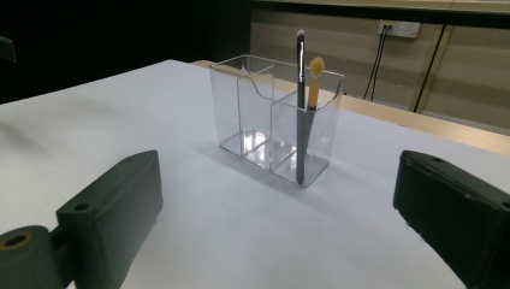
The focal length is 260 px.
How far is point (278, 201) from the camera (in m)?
0.245
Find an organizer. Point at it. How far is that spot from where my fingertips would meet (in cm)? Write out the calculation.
Where the fingertips would meet: at (275, 159), depth ≈ 11.2 cm
Organizer: at (259, 113), depth ≈ 25.1 cm
Ahead = object depth − fingertip depth = 25.1 − 11.2 = 13.9 cm
Right of the fingertips ≈ -0.4 cm
Down from the fingertips ≈ -3.5 cm
Straight-line distance = √(ahead² + right² + down²) = √(13.9² + (-0.4)² + (-3.5)²) = 14.3 cm
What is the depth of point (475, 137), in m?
0.366
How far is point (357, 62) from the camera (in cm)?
143.4
